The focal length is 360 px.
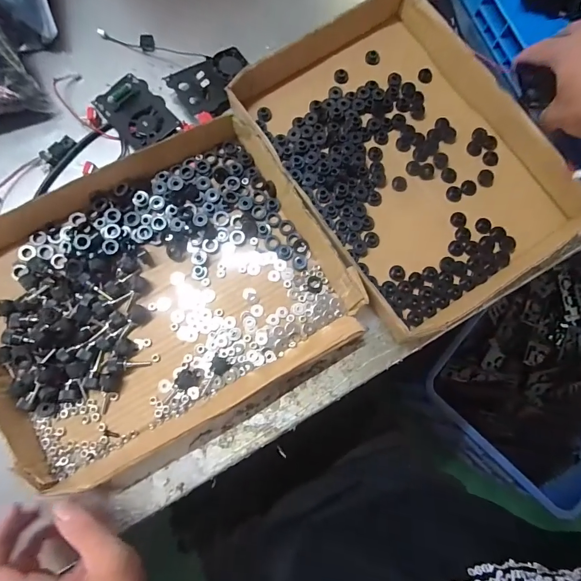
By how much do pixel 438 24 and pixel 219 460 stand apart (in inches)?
19.36

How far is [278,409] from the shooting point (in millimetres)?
325

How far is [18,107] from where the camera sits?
36.6 cm

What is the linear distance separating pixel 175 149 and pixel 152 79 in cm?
10.0

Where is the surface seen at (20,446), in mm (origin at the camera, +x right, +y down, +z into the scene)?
(-225, 130, 287)

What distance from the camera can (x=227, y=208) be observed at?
1.187 ft

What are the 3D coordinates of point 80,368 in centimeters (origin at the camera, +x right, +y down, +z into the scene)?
(-18.8, 7.1, 31.4)

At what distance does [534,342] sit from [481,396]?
19.0 centimetres

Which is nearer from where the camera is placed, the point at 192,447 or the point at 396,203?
the point at 192,447

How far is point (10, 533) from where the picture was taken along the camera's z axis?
0.783ft

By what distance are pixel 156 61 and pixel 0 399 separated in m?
0.377

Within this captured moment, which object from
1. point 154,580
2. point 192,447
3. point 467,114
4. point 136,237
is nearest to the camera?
point 192,447

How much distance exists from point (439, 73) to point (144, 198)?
0.341 metres

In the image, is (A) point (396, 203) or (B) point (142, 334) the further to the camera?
(A) point (396, 203)

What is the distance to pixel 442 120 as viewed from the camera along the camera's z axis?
1.290 feet

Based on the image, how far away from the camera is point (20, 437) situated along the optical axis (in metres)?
0.291

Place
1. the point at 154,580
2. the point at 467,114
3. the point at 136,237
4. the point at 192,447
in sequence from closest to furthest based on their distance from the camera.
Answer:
the point at 192,447
the point at 136,237
the point at 467,114
the point at 154,580

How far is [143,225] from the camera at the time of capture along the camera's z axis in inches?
13.79

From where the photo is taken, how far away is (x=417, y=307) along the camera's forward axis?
348 millimetres

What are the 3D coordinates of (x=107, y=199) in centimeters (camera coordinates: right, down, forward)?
(-17.7, -8.6, 34.6)

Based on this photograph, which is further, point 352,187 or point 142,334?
point 352,187

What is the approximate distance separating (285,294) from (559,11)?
1.388ft

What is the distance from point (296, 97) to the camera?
39.7 cm
